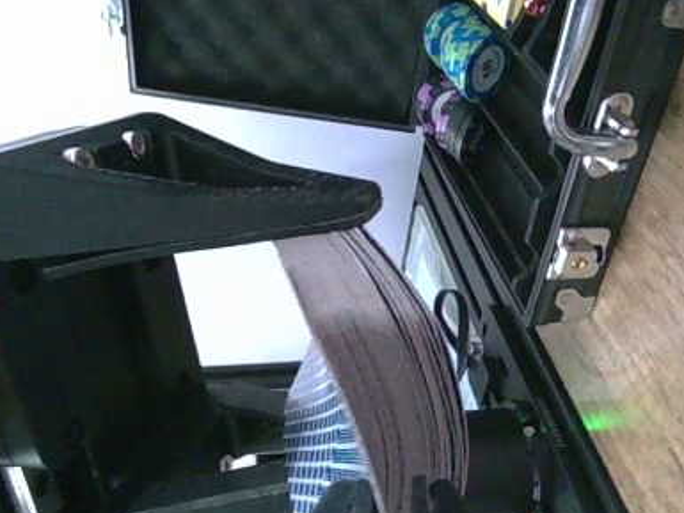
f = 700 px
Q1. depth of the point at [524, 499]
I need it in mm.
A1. 350

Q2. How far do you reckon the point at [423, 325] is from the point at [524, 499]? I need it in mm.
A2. 277

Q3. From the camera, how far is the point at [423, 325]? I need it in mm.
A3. 111

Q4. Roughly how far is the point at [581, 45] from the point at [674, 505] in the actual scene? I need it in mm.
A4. 182

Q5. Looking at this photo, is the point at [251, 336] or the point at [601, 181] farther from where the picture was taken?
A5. point at [251, 336]

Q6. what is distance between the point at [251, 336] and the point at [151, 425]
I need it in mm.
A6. 507

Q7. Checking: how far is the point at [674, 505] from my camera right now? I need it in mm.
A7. 266

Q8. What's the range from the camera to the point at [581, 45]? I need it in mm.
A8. 233

